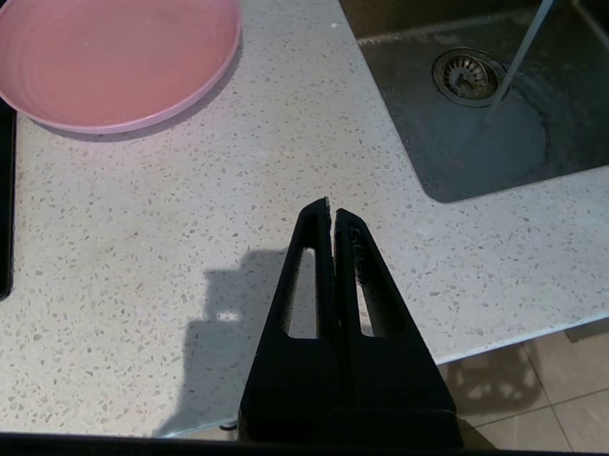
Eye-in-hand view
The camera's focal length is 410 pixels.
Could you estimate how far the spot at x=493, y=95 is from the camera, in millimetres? It's about 619 millimetres away.
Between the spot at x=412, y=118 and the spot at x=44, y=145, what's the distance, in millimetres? Roughly 467 millimetres.
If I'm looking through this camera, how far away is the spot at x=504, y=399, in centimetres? Depth: 96.8 centimetres.
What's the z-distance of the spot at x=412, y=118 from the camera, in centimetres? I'd say 59.9 centimetres.
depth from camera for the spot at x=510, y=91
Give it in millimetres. Maybe 624 millimetres.
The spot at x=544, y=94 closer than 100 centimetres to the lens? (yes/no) yes
